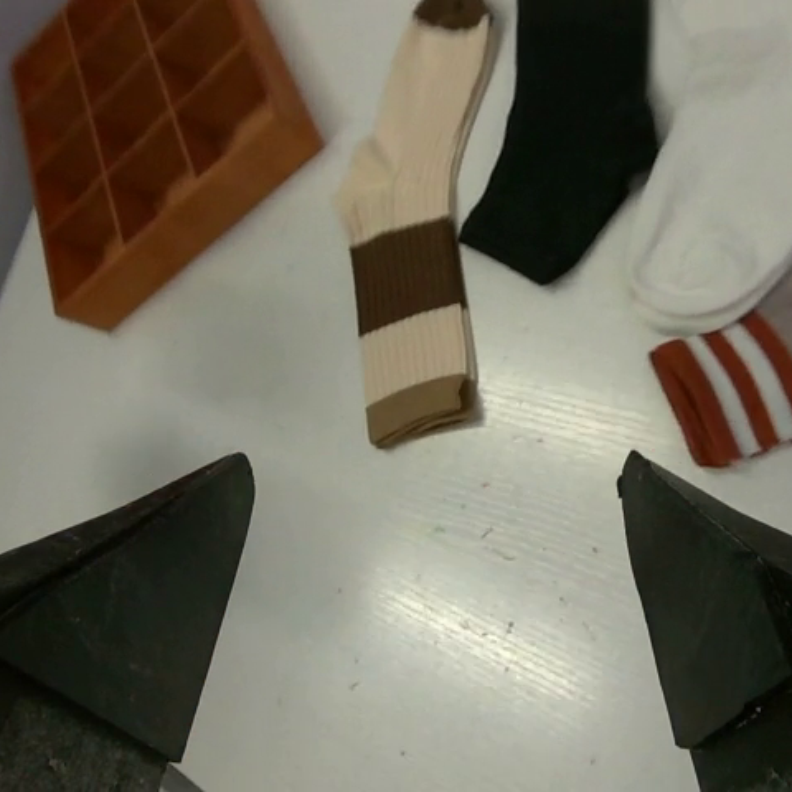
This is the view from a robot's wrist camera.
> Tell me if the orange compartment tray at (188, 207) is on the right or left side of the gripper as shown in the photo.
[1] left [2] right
1
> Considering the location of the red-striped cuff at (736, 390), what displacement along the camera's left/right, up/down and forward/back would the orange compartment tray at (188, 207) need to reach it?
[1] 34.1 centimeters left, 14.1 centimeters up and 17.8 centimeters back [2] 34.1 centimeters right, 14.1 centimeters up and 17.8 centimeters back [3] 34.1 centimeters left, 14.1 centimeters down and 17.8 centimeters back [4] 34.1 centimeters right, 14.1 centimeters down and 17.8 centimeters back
4
